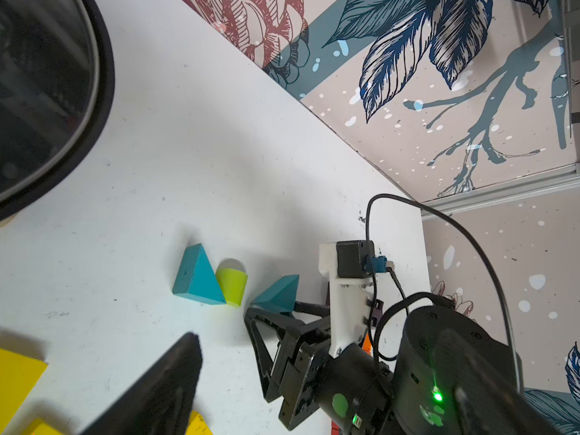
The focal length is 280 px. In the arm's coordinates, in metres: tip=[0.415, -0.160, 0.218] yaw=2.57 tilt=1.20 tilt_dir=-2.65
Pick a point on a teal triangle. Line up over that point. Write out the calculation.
Teal triangle: at (197, 285)
Spot straight below the gripper: (106, 342)
Offset right in the picture ≈ 0.046 m
Offset up in the picture ≈ 0.041 m
Picture right, in the arm's axes = (cos(yaw), sin(yaw)) = (cos(2.57), sin(2.57)) = (-0.841, 0.541)
Picture up, in the arm's axes = (-sin(yaw), cos(yaw)) = (-0.541, -0.841)
Move = offset right * picture right + offset up * picture up = 0.046 * (-0.841, 0.541) + 0.041 * (-0.541, -0.841) = (-0.061, -0.010) m
Goal = tip + move = (0.415, -0.160) + (-0.061, -0.010) = (0.354, -0.170) m
Distance to move = sqrt((-0.061)^2 + (-0.010)^2) = 0.062 m
Lined up before moving (within 0.02 m)? 0.062 >= 0.02, so no
